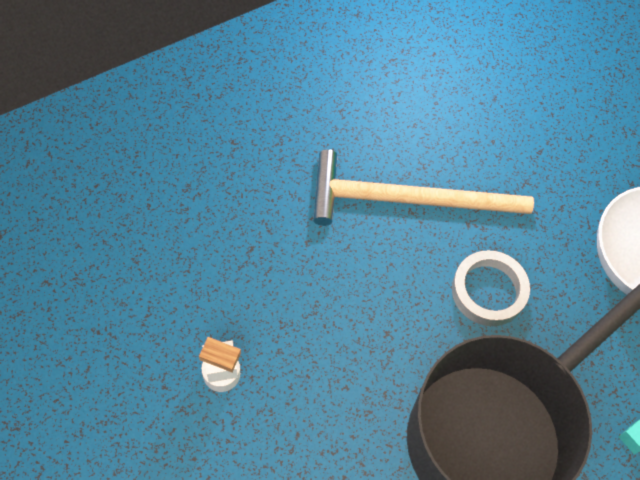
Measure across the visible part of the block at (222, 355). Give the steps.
Physical size ≈ 4.5 cm
Opposite edges: (203, 348), (237, 361)
Size in the image = √((237 − 203)² + (361 − 348)²) = 36 px
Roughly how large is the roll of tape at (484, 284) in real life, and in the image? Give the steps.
Physical size ≈ 10.0 cm
Opposite edges: (458, 267), (521, 309)
Size in the image = √((521 − 458)² + (309 − 267)²) = 76 px
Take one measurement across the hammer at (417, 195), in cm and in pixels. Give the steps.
Physical size ≈ 30.7 cm
Opposite edges: (316, 187), (532, 205)
Size in the image = √((532 − 316)² + (205 − 187)²) = 217 px
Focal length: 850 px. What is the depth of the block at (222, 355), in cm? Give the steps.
Depth = focal length × physical size ÷ size in the image = 850 × 4.5 ÷ 36 = 106.2 cm
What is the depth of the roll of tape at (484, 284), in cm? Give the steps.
Depth = focal length × physical size ÷ size in the image = 850 × 10.0 ÷ 76 = 111.8 cm
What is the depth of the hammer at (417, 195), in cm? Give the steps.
Depth = focal length × physical size ÷ size in the image = 850 × 30.7 ÷ 217 = 120.3 cm
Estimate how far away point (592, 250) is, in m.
1.197
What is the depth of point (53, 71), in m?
2.398
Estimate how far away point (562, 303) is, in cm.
115.8
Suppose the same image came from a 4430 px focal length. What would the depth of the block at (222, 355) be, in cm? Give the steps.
Depth = focal length × physical size ÷ size in the image = 4430 × 4.5 ÷ 36 = 553.8 cm
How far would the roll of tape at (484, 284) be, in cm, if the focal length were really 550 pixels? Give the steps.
Depth = focal length × physical size ÷ size in the image = 550 × 10.0 ÷ 76 = 72.4 cm
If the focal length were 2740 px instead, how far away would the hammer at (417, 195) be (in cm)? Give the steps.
Depth = focal length × physical size ÷ size in the image = 2740 × 30.7 ÷ 217 = 387.6 cm
